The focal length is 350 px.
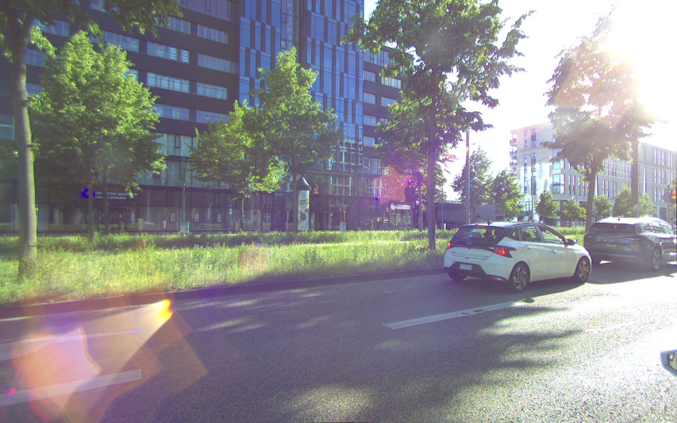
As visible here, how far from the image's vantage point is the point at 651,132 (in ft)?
45.0

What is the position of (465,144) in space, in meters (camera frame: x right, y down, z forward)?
(10.26, -5.51, 28.51)

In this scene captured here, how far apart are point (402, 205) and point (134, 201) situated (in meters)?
37.6

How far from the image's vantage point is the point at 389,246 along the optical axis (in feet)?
34.5

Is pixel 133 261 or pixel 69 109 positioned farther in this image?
pixel 69 109

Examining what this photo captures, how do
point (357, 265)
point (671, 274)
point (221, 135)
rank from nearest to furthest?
point (357, 265) < point (671, 274) < point (221, 135)

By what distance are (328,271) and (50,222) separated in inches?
1545

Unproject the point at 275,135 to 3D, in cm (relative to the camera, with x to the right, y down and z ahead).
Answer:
(-377, -434, 2006)

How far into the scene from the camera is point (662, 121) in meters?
15.5

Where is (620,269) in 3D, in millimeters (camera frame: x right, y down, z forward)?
(8108, 1557, 10071)

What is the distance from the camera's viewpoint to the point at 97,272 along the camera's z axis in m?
6.58

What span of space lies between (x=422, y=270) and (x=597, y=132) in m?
11.1

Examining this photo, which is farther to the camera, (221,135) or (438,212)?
(438,212)

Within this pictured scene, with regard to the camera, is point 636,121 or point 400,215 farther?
point 400,215

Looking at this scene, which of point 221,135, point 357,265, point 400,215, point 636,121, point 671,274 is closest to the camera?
point 357,265

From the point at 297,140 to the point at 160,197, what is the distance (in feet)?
88.0

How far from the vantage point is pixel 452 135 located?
10.9 meters

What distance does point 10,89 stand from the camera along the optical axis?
19.5 feet

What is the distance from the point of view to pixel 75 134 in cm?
1667

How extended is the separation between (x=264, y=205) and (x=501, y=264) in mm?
40612

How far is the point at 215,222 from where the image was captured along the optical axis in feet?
141

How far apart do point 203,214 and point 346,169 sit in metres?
19.8

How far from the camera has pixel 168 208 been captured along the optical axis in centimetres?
4003
